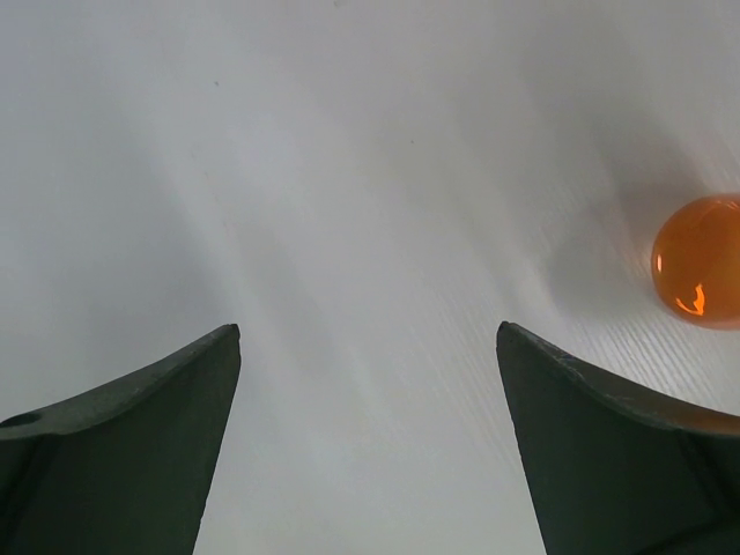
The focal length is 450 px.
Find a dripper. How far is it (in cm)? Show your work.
Position in the image: (697, 263)
Opposite edges: (695, 200), (695, 324)
Apparent size = 324 - 200 = 124 px
Actual size: about 8.1 cm
Depth = focal length * actual size / apparent size = 450 * 8.1 / 124 = 29.4 cm
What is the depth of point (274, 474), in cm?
32.6
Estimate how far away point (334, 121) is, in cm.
31.8
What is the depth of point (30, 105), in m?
0.337
